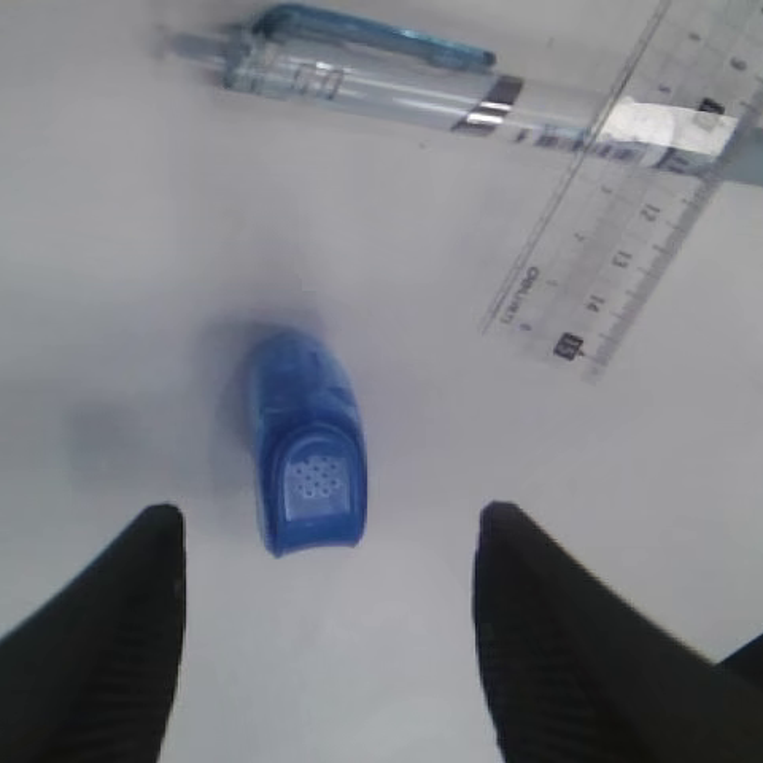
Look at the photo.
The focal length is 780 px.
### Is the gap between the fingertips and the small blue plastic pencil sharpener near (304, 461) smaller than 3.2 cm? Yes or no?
yes

